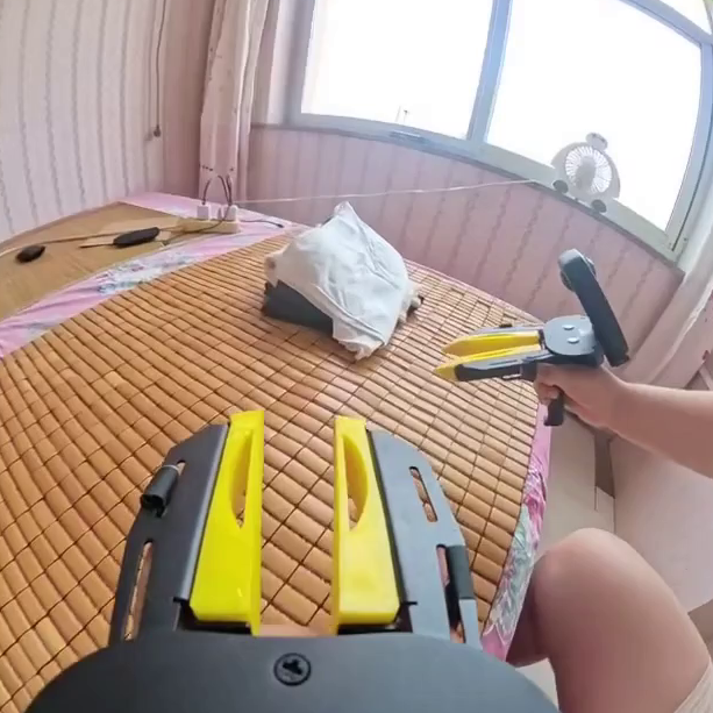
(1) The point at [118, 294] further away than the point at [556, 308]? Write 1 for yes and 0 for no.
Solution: 0
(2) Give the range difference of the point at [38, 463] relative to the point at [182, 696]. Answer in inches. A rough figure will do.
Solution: by 9 inches
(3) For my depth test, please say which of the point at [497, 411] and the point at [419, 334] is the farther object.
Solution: That's the point at [419, 334].
